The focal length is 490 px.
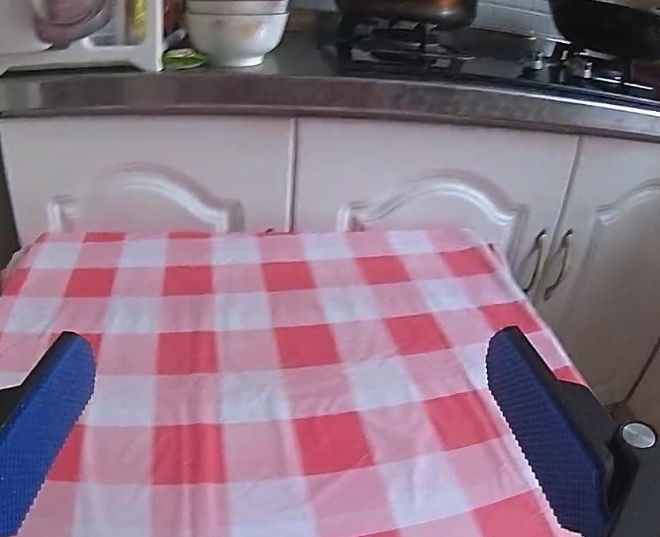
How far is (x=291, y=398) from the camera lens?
40.4cm

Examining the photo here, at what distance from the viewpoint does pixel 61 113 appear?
0.52 metres

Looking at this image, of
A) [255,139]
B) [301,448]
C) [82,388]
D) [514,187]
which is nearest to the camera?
[82,388]

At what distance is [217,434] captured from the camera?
1.192ft

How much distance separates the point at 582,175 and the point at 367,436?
0.53 metres

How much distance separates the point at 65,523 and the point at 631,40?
3.331 feet

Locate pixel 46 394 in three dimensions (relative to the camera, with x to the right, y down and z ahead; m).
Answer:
(-0.058, 0.028, 0.087)

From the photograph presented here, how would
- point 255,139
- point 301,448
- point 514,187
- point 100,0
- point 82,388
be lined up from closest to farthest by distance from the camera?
point 82,388 < point 301,448 < point 100,0 < point 255,139 < point 514,187

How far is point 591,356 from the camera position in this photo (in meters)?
0.89

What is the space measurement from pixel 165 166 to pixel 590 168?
611 mm

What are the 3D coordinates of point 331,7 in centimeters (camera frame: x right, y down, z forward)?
(0.9, -55.4, 93.9)

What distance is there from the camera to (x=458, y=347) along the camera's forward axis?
18.41 inches

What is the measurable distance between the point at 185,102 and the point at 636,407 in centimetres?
114.3

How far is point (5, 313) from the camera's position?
1.420ft

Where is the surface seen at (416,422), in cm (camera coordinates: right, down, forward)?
(7.3, 12.9, 39.1)

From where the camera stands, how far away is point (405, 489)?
336 mm

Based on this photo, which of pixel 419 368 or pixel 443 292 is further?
pixel 443 292

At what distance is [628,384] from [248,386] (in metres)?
0.97

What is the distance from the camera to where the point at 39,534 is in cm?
25.9

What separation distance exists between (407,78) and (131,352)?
430 millimetres

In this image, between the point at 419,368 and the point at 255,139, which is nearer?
the point at 419,368

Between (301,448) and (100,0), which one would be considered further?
(100,0)

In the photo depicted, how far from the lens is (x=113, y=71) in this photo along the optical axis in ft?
1.63
